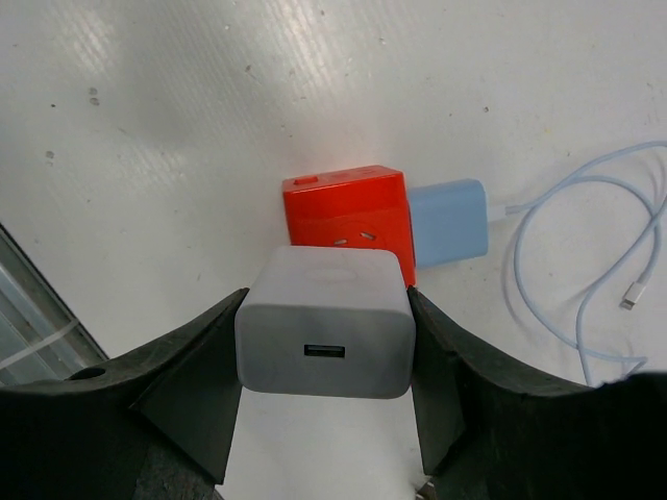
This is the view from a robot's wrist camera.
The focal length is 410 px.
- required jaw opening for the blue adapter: 4 centimetres
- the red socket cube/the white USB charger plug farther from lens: the red socket cube
